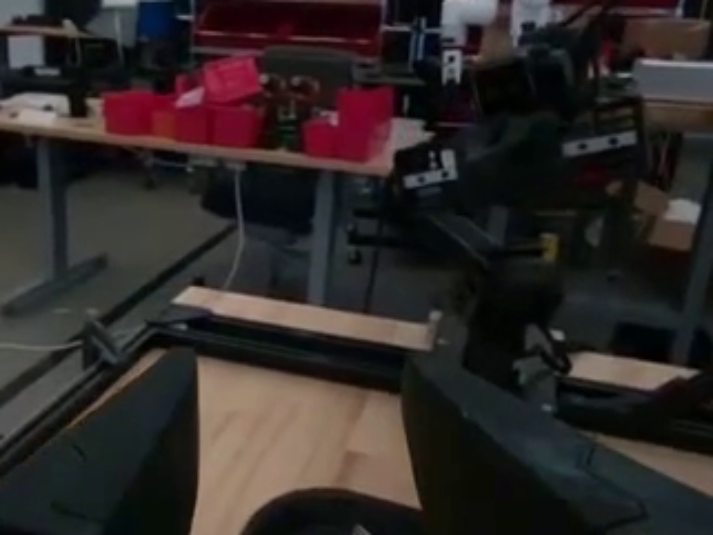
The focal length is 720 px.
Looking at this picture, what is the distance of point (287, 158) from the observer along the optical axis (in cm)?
240.7

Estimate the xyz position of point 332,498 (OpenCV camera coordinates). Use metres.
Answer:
(-0.020, 0.177, 0.554)

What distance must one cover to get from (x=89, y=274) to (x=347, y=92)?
171.2 centimetres

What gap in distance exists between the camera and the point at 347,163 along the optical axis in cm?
238.0

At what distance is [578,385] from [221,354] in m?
0.386

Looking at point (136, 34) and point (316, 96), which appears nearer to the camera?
point (316, 96)

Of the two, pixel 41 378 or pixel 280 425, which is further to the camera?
pixel 41 378

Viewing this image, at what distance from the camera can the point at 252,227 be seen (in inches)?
132.44

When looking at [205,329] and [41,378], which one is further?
[41,378]

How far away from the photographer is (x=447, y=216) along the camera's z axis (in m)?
0.606

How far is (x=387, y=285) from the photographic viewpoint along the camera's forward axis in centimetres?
310.5

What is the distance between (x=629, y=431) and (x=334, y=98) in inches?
74.73

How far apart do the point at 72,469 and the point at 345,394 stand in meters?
0.712

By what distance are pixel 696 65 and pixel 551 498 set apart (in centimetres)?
256.7

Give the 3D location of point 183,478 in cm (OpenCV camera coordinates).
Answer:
(-2.1, 2.6, 8.6)

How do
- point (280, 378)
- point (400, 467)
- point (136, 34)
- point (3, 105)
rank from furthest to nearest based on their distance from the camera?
point (136, 34) > point (3, 105) > point (280, 378) > point (400, 467)

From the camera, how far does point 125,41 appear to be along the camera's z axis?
4531 mm

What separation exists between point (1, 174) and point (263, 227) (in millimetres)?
2449

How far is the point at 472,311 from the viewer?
0.711 m

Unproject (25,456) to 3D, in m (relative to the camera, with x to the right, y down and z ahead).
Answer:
(-0.284, 0.163, 0.583)

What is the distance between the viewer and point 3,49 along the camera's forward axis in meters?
4.709

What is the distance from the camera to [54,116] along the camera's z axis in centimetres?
275.1

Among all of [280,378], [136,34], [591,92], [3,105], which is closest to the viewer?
[591,92]
